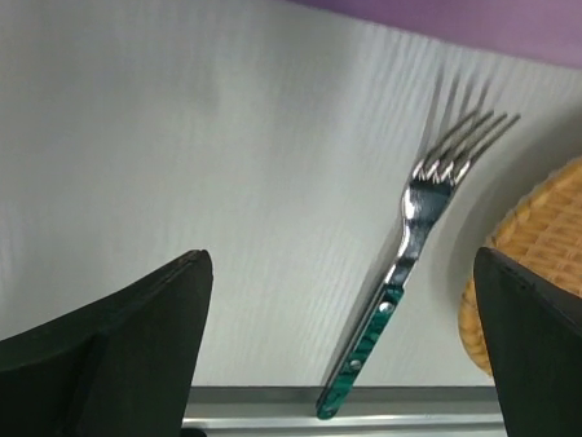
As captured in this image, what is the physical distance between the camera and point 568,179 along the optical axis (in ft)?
0.639

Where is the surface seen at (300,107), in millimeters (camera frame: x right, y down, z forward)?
(4, -42, 189)

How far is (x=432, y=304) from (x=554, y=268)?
65 mm

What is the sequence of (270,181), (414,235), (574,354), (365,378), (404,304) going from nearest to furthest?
(574,354) < (270,181) < (414,235) < (404,304) < (365,378)

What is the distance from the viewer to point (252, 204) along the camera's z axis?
0.214 metres

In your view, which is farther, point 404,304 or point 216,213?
point 404,304

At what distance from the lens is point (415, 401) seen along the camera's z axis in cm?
32.4

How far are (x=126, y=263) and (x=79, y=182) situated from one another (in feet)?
0.143

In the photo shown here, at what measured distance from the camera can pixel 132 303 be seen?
0.345ft

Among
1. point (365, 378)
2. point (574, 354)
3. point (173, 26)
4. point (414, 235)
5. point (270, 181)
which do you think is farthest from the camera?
point (365, 378)

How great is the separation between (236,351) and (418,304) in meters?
0.099

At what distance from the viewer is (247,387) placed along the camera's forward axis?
11.60 inches

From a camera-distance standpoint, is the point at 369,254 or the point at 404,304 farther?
the point at 404,304

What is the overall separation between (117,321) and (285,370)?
0.669 feet

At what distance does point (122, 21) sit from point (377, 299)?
16.4 centimetres

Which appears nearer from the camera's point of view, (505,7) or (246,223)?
(505,7)

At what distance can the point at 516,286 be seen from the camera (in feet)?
0.351

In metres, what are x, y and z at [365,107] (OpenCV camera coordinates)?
(0.029, -0.042, 0.191)

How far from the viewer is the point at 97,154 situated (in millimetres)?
193

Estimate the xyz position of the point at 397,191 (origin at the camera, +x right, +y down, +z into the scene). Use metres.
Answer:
(0.047, -0.012, 0.217)

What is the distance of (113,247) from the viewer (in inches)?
8.72

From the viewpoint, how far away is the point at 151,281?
0.390 ft

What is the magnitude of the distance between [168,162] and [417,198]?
0.345 feet
